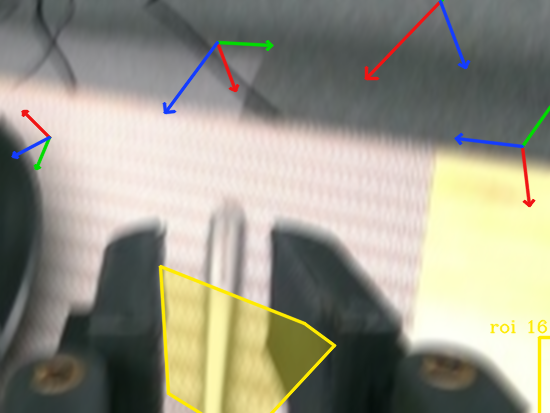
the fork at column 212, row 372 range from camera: 20cm
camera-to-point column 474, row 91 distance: 123cm
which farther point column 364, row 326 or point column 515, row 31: point column 515, row 31
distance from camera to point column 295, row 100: 121cm
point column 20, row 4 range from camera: 141cm
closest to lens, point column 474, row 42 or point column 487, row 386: point column 487, row 386
